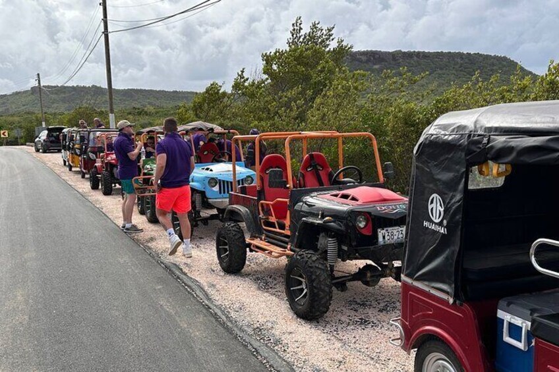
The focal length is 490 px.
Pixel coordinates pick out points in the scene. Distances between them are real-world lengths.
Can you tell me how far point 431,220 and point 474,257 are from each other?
525mm

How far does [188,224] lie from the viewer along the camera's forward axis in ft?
25.4

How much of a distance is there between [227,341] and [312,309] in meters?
0.91

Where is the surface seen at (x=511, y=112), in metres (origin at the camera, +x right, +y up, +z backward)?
(1.31, 0.41, -2.80)

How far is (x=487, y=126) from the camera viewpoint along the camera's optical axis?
2.83 meters

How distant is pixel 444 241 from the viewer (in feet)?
10.0

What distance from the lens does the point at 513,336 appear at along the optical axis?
2750 mm

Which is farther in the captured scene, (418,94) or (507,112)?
(418,94)

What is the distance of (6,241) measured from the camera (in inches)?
355

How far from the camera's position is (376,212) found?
201 inches

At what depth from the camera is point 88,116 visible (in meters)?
46.1

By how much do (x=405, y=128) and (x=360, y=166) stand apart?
1.43 m

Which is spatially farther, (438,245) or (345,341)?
(345,341)

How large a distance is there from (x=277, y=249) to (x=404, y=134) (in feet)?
17.5

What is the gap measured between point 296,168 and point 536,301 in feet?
29.7

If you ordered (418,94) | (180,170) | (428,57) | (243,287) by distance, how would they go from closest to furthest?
(243,287), (180,170), (418,94), (428,57)

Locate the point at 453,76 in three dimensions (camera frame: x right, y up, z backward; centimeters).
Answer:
(1815, 1150, -5172)

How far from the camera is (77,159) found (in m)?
21.4

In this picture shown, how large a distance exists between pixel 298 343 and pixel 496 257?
2.04 m

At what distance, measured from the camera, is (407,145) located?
10.4 m

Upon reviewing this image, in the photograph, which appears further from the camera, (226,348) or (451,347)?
(226,348)

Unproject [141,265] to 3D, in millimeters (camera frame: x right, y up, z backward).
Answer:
(-2085, -1204, -7473)

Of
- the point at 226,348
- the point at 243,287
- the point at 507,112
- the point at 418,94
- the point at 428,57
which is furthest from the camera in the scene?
the point at 428,57
